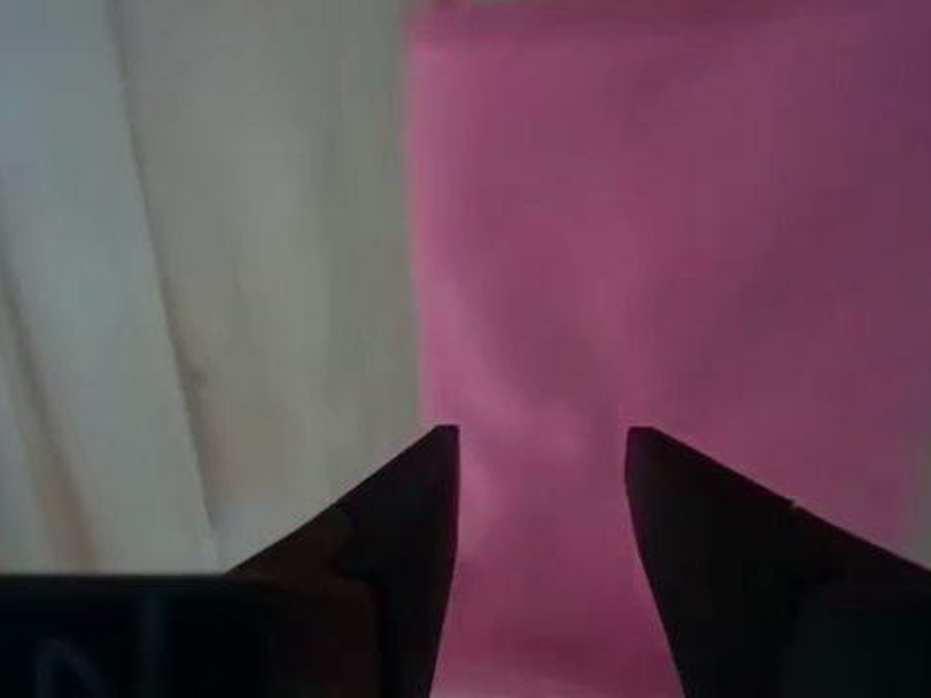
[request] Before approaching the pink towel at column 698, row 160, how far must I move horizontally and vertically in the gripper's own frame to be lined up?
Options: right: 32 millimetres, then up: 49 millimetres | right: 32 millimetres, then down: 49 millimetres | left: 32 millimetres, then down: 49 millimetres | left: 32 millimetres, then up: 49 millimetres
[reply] right: 32 millimetres, then up: 49 millimetres
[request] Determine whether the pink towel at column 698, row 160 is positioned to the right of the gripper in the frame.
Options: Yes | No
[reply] Yes
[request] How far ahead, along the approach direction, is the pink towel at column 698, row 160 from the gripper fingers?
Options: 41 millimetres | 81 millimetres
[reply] 41 millimetres
